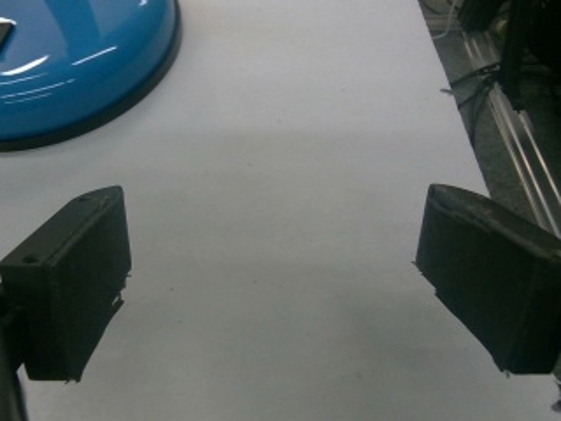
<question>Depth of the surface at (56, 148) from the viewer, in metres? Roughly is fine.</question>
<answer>0.15 metres</answer>
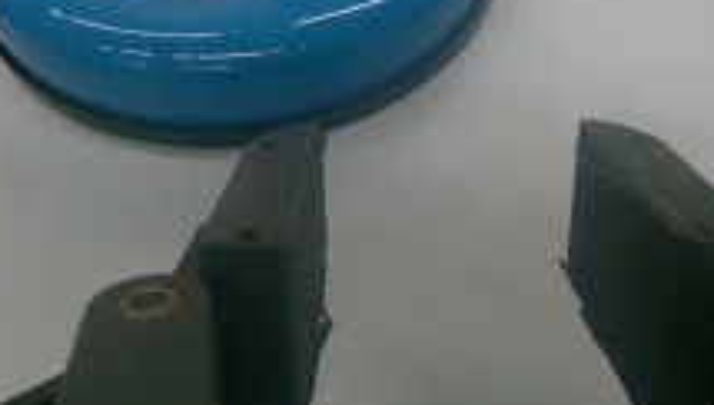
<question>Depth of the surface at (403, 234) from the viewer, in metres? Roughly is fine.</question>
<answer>0.15 metres</answer>
